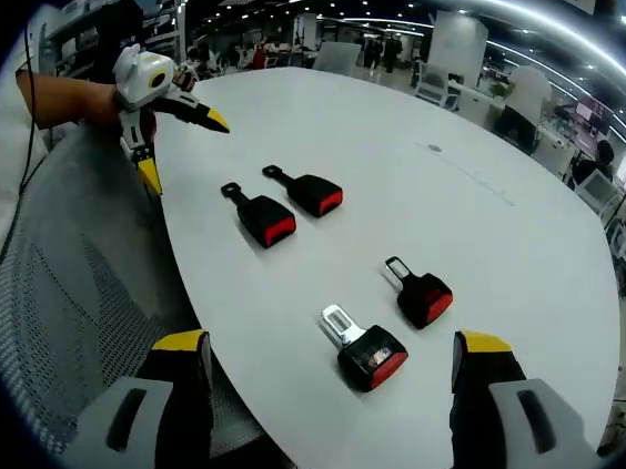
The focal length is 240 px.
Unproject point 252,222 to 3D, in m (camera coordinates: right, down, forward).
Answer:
(-0.078, -0.016, 0.297)

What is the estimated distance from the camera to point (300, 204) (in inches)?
13.95

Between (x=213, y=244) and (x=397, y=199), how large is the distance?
310 mm

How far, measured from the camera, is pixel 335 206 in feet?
1.162

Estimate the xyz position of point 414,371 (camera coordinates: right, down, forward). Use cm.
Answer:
(10.0, 13.7, 18.9)

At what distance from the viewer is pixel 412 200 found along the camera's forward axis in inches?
15.73

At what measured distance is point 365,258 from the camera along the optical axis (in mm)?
295

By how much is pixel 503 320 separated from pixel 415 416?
0.184 meters

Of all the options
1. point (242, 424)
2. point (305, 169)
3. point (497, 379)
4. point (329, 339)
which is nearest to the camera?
point (497, 379)

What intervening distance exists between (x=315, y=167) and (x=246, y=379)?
382 mm

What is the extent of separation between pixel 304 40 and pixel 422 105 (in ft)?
11.321

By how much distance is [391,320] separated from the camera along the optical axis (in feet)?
0.761

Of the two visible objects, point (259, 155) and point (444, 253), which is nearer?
point (444, 253)

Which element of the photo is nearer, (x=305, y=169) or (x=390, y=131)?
(x=305, y=169)

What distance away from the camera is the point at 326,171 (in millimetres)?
442

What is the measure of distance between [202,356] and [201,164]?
456 millimetres

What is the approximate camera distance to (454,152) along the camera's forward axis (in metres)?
0.601

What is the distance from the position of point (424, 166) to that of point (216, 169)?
1.541ft

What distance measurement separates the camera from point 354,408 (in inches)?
6.51

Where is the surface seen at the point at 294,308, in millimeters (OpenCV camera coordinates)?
(-20, 78, 239)

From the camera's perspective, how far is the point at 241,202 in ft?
1.150

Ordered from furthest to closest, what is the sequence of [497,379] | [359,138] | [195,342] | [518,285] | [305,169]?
[359,138], [305,169], [518,285], [195,342], [497,379]

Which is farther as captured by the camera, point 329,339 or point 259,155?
point 259,155
